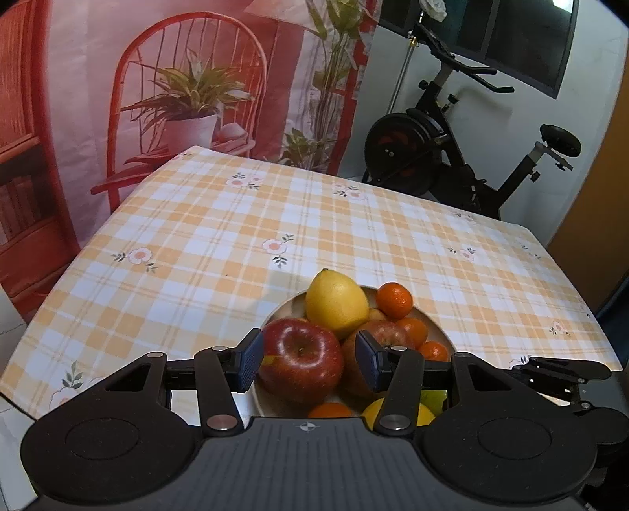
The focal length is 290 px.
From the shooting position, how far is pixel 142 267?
294 millimetres

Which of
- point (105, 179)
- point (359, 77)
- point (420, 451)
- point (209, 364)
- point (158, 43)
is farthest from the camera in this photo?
point (359, 77)

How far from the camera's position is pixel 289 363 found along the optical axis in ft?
0.60

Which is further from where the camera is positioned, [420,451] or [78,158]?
[78,158]

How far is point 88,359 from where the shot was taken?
198 millimetres

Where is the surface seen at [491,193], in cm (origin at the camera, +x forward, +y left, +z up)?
(109.3, -81.9, 32.0)

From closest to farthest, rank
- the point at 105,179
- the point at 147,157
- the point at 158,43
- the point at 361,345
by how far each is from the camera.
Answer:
1. the point at 361,345
2. the point at 158,43
3. the point at 105,179
4. the point at 147,157

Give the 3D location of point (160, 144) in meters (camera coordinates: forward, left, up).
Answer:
(0.539, 0.319, 0.264)

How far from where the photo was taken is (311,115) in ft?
2.87

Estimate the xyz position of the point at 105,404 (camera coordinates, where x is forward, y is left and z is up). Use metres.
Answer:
(0.055, 0.051, -0.035)

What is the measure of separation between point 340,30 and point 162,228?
83.5 centimetres

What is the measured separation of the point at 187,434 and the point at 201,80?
26.41 inches

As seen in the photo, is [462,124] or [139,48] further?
[462,124]

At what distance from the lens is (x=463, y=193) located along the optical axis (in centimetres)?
121.4

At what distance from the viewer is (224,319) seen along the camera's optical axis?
270mm

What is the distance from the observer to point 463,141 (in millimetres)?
1361

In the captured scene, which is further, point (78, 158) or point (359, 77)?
point (359, 77)

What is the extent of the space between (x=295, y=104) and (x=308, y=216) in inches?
21.68

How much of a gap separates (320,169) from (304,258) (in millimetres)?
809

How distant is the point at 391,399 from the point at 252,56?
752mm

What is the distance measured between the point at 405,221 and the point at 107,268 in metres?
0.46

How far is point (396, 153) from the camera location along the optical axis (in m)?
1.43

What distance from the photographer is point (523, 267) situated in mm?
465
